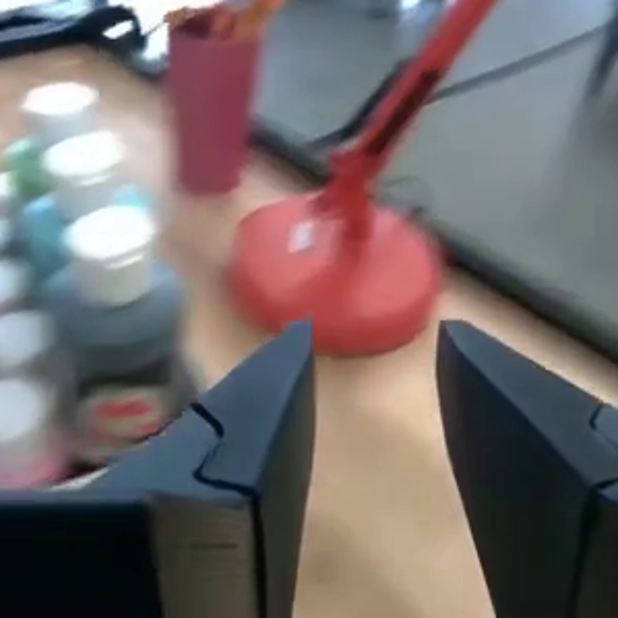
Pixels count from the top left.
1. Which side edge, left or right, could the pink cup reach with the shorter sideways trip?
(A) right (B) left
(B) left
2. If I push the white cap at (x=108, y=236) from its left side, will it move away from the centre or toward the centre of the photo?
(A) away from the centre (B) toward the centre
(B) toward the centre
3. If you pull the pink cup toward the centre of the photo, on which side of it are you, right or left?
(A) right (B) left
(A) right
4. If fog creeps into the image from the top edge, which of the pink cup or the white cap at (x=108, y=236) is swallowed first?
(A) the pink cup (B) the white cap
(A) the pink cup
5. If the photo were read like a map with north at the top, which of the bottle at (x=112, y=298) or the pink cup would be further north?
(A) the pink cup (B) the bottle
(A) the pink cup
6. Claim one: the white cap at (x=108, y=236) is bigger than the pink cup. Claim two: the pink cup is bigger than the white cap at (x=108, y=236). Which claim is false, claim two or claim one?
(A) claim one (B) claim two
(A) claim one
